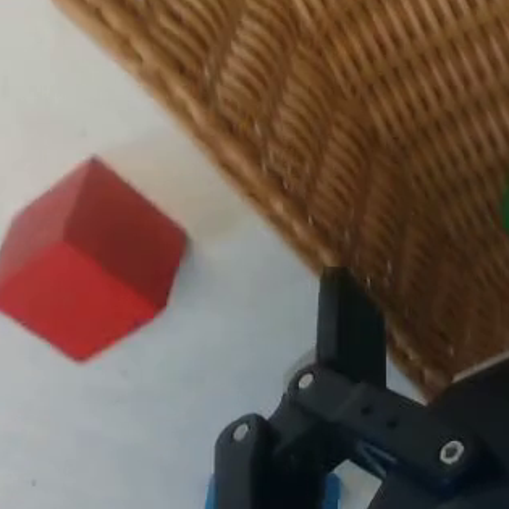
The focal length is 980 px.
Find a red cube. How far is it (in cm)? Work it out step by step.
Pixel: (86, 265)
Endpoints: (32, 331), (144, 197)
Apparent size = √((144 − 32)² + (331 − 197)²) = 175 px
Physical size ≈ 6.7 cm
Depth = focal length × physical size ÷ apparent size = 980 × 6.7 ÷ 175 = 37.5 cm
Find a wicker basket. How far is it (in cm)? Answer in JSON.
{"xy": [365, 76], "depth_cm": 33.4}
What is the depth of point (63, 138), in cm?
37.2
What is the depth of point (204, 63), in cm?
28.8
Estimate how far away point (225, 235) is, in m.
0.405
